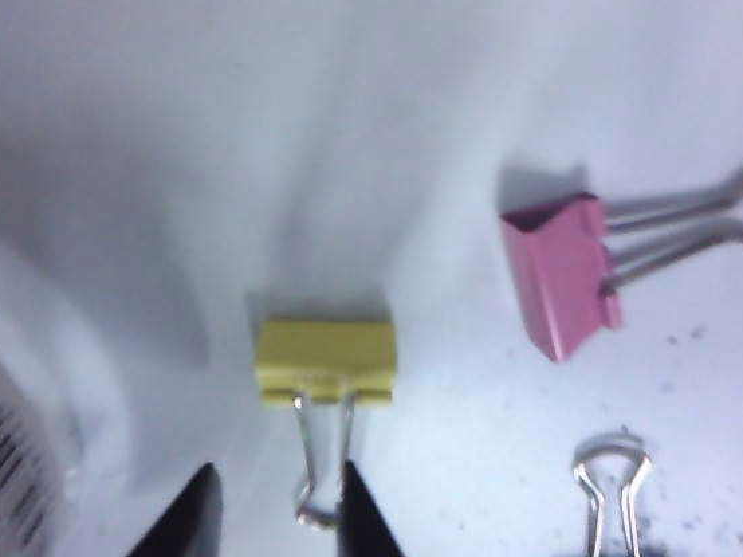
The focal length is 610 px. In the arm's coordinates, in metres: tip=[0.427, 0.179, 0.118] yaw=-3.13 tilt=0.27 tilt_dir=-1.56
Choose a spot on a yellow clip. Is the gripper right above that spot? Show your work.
Yellow clip: pixel (326, 361)
Where the gripper would land: (296, 399)
Offset right in the picture ≈ 0.006 m
Offset up in the picture ≈ 0.010 m
Picture right, in the arm's axes = (cos(yaw), sin(yaw)) = (cos(-3.13), sin(-3.13)) = (-1.000, -0.012)
Picture up, in the arm's axes = (-sin(yaw), cos(yaw)) = (0.012, -1.000)
Move = offset right × picture right + offset up × picture up = 0.006 × (-1.000, -0.012) + 0.010 × (0.012, -1.000) = (-0.006, -0.010) m
New position = tip + move = (0.427, 0.179) + (-0.006, -0.010) = (0.421, 0.169) m
Distance to move = √((-0.006)² + (-0.010)²) = 0.012 m
Lined up (within 0.02 m)? 0.012 < 0.02, so yes
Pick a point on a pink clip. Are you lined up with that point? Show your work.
Pink clip: pixel (558, 255)
Where the gripper would land: (296, 399)
Offset right in the picture ≈ 0.046 m
Offset up in the picture ≈ 0.029 m
Picture right, in the arm's axes = (cos(yaw), sin(yaw)) = (cos(-3.13), sin(-3.13)) = (-1.000, -0.012)
Picture up, in the arm's axes = (-sin(yaw), cos(yaw)) = (0.012, -1.000)
Move = offset right × picture right + offset up × picture up = 0.046 × (-1.000, -0.012) + 0.029 × (0.012, -1.000) = (-0.046, -0.030) m
New position = tip + move = (0.427, 0.179) + (-0.046, -0.030) = (0.381, 0.149) m
Distance to move = √((-0.046)² + (-0.030)²) = 0.055 m
Lined up (within 0.02 m)? 0.055 ≥ 0.02, so no
